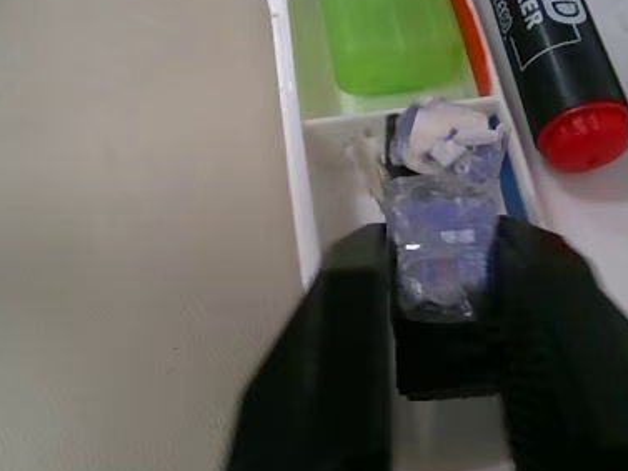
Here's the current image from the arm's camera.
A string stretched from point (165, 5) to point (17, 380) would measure 8.9cm.
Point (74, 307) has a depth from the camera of 12.7cm.
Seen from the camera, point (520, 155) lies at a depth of 12.3cm.
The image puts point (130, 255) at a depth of 13.1cm.
